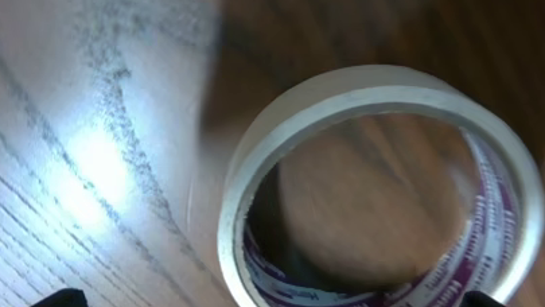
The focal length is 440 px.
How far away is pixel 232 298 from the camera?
158 millimetres

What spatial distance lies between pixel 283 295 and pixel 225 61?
0.248 ft

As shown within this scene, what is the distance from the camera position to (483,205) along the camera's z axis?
0.456 ft

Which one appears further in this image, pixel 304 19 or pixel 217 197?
pixel 217 197

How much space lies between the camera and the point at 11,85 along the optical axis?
0.412 ft

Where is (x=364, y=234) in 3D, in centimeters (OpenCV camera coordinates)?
(3.1, 2.7, 14.7)

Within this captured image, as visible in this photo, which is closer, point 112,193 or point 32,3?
point 32,3

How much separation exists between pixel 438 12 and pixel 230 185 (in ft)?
0.239

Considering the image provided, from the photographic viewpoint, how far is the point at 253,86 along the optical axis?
12.7cm

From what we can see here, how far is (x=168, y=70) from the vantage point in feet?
0.408

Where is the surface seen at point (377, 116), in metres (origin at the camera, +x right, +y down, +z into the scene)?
(0.031, -0.011, 0.131)

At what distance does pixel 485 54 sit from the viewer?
4.87 inches

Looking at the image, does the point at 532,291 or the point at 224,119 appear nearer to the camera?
the point at 224,119

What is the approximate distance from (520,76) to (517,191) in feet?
0.111

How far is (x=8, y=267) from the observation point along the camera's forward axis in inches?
5.95

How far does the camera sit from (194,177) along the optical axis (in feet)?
0.452

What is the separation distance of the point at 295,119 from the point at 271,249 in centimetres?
6.1

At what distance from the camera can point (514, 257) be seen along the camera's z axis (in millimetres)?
125

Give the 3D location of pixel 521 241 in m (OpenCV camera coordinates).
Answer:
(0.070, 0.025, 0.123)

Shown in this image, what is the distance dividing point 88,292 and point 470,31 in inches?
5.96

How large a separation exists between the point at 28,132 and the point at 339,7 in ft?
0.324
